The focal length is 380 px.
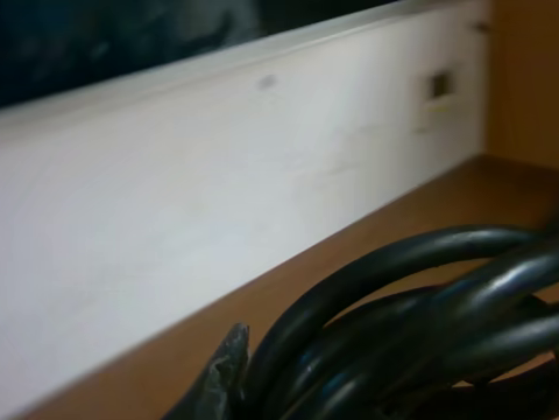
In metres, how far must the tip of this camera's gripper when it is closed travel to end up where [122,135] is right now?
0.50

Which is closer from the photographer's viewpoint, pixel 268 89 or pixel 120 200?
pixel 120 200

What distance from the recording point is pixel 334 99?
0.69 m

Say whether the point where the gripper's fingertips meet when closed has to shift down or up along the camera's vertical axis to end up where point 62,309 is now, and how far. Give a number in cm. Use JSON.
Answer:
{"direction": "down", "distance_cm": 11.0}

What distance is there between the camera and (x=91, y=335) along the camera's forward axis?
581 mm

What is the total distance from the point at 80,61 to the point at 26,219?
22.1 cm

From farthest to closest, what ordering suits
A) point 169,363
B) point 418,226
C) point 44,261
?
point 418,226, point 169,363, point 44,261

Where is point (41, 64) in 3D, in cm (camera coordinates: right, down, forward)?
(-30.6, -18.6, 48.7)

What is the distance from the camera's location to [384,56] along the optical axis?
721 mm

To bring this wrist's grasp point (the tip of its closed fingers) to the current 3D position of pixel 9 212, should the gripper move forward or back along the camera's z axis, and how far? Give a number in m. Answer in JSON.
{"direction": "forward", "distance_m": 0.385}

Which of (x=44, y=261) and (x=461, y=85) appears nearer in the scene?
(x=44, y=261)

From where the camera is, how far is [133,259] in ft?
1.91

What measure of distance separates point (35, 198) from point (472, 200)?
2.591 ft

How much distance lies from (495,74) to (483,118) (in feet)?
0.36

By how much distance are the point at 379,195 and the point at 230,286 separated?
1.242 feet

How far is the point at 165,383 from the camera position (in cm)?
54.7

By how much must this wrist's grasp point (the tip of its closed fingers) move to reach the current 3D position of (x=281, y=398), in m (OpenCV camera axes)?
(0.000, -0.003, -0.034)

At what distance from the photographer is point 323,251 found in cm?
74.9

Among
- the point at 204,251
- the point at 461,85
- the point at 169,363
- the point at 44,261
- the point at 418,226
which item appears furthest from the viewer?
the point at 461,85

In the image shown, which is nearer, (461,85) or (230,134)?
(230,134)

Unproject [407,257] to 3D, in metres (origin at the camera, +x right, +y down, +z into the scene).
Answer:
(0.025, 0.009, 0.075)

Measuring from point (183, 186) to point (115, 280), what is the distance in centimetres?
17.6

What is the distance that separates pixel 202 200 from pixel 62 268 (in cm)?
22.0

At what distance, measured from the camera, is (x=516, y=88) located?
845 millimetres

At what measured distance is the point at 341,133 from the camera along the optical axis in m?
0.72

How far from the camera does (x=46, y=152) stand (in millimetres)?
481

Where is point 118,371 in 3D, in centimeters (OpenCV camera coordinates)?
(-25.0, 25.0, 58.6)
